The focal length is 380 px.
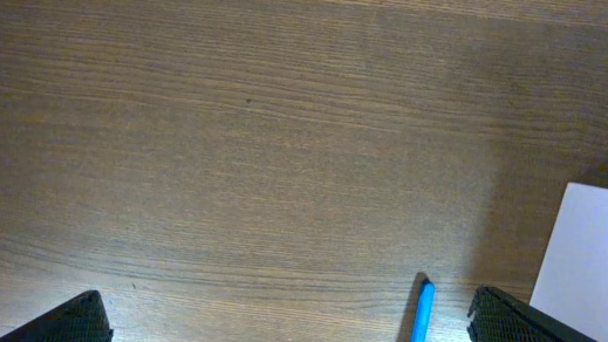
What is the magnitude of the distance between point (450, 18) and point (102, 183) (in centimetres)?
34.4

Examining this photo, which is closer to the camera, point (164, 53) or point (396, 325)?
point (164, 53)

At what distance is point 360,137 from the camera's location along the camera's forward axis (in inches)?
13.42

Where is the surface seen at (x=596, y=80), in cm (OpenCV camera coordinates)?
(25.5, -7.9, 33.5)

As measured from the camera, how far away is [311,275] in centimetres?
35.4

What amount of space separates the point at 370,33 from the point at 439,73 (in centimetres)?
7.0

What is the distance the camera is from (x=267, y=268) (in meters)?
0.353

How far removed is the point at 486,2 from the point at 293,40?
169mm

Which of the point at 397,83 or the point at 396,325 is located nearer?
the point at 397,83

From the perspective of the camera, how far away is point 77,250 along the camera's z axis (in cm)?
35.2

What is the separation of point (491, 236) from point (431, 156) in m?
0.092

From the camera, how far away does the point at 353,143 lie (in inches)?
13.44

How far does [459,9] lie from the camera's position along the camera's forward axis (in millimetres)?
330

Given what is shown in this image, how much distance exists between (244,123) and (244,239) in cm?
10.6

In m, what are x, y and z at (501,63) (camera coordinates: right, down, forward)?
(0.172, -0.093, 0.334)

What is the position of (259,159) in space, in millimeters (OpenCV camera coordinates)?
(-40, -10, 343)

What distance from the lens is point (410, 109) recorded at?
0.338 meters

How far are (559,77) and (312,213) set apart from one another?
247mm

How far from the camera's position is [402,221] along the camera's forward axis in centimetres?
34.8

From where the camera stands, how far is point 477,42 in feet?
1.090
